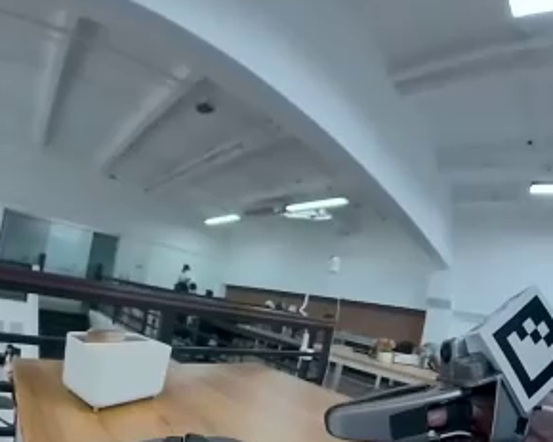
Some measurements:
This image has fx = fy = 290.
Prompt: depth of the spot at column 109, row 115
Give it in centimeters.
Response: That's 418.4 cm.

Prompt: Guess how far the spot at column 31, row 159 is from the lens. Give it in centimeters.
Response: It's 454.7 cm away.

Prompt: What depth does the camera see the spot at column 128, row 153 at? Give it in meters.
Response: Roughly 5.059 m from the viewpoint.

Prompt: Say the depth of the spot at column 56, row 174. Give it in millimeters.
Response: Depth: 4940 mm.

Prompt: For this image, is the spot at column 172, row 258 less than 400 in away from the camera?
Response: yes

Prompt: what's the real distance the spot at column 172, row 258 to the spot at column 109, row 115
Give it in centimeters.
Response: Somewhere around 333.3 cm.

